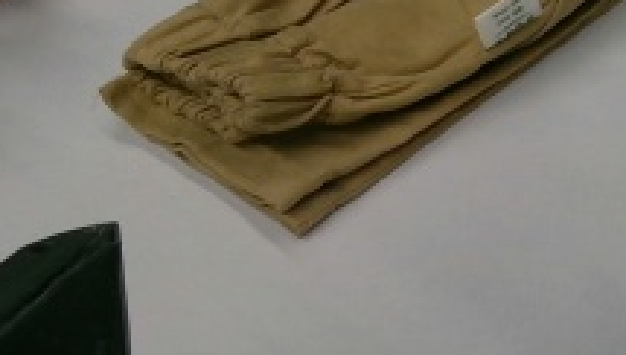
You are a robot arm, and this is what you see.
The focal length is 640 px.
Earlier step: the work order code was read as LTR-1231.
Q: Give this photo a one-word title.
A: Fabric
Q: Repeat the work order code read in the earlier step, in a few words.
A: Work order code LTR-1231
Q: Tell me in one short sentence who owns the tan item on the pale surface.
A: I can't tell who owns it from the photo.
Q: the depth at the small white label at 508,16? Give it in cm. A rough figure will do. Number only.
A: 22
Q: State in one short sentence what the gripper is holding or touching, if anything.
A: The gripper doesn't appear to be holding or touching anything in view.
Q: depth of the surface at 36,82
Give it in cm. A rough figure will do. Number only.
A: 35
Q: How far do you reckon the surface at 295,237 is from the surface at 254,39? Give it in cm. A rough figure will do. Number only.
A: 9
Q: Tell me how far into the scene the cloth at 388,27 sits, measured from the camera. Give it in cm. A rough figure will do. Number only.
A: 26
